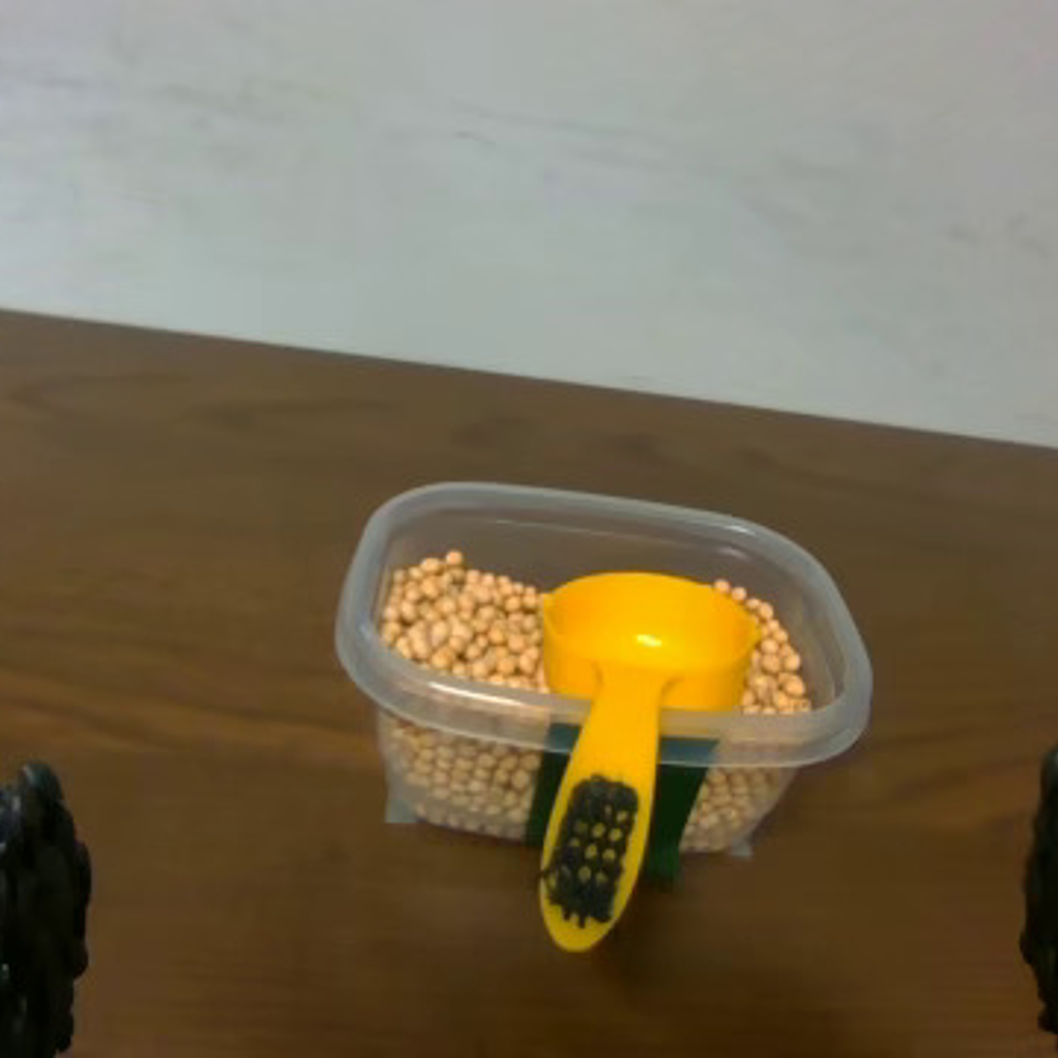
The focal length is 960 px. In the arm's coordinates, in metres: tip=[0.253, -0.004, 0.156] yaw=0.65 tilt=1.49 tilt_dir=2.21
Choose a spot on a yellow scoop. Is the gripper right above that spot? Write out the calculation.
Yellow scoop: at (650, 636)
Where the gripper would land: below the image
Offset right in the image ≈ 0.048 m
Offset up in the image ≈ 0.181 m
Image right, in the arm's axes = (cos(yaw), sin(yaw)) = (cos(0.65), sin(0.65)) = (0.796, 0.605)
Image up, in the arm's axes = (-sin(yaw), cos(yaw)) = (-0.605, 0.796)
Move = offset right × image right + offset up × image up = 0.048 × (0.796, 0.605) + 0.181 × (-0.605, 0.796) = (-0.071, 0.173) m
Goal = tip + move = (0.253, -0.004) + (-0.071, 0.173) = (0.182, 0.169) m
Distance to move = √((-0.071)² + 0.173²) = 0.187 m
Lined up (within 0.02 m)? 0.187 ≥ 0.02, so no
